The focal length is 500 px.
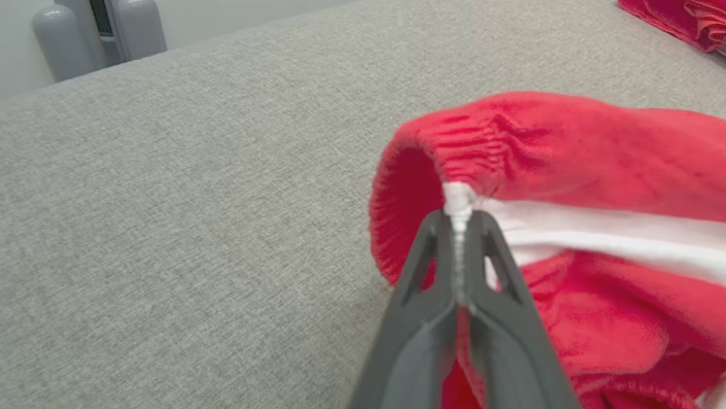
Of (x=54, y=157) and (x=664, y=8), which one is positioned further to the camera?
(x=664, y=8)

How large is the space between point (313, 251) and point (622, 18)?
0.354 metres

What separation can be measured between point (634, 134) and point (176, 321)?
162mm

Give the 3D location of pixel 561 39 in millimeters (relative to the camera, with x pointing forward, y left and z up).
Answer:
(359, -149, 125)

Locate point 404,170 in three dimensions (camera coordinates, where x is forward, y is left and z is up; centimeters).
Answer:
(12.2, -1.0, 0.8)

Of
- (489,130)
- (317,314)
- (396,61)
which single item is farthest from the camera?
(396,61)

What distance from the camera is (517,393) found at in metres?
0.064

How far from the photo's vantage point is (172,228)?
220mm

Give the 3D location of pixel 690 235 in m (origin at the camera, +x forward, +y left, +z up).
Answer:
(0.128, -0.092, -0.009)

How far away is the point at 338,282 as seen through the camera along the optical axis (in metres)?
0.204

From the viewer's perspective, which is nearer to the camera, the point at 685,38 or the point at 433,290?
the point at 433,290

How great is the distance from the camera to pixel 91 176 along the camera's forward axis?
0.788 ft

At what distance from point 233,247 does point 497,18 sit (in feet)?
0.909

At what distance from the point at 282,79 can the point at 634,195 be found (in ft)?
0.723

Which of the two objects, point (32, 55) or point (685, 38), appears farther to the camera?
point (32, 55)

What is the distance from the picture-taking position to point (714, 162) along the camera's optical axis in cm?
12.6

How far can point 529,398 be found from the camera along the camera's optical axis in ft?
0.205

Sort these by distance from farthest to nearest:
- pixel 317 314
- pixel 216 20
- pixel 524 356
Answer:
pixel 216 20
pixel 317 314
pixel 524 356

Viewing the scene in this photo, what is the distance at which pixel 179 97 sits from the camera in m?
0.286

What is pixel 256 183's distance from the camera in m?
0.238

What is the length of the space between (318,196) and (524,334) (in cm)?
17.0

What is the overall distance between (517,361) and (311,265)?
14.7 cm

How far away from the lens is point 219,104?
0.280 m
